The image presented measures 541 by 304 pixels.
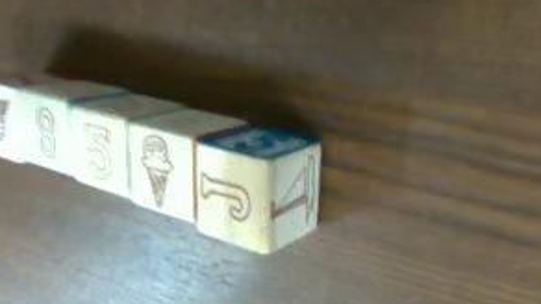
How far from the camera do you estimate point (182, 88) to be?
0.232 meters

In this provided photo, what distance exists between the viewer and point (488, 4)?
156mm

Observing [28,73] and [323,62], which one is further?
[28,73]

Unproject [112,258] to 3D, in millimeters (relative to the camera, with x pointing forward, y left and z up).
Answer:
(282, 71, -49)

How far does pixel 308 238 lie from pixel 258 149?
4.4 cm

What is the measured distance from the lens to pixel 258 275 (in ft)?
0.747

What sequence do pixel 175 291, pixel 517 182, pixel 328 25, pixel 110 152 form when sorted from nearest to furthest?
pixel 517 182, pixel 328 25, pixel 110 152, pixel 175 291

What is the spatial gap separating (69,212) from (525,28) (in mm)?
222

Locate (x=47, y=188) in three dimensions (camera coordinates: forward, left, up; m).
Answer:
(0.300, 0.104, -0.018)

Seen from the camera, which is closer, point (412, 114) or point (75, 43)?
point (412, 114)

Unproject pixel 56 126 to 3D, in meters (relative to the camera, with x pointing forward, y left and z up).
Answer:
(0.231, 0.077, 0.009)

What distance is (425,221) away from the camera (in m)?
0.180

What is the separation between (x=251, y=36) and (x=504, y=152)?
0.093m

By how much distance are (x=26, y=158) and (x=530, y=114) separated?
0.188 metres

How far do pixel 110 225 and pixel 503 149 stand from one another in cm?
18.1

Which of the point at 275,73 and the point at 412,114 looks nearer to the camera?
the point at 412,114

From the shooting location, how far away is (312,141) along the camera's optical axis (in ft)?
0.642

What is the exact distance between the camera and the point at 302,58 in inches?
7.72

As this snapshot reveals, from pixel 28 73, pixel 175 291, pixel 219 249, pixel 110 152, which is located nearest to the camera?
pixel 110 152

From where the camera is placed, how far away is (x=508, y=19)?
15.3 centimetres

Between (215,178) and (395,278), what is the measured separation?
0.066m

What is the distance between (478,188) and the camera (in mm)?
168

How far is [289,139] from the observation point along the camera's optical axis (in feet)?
0.637
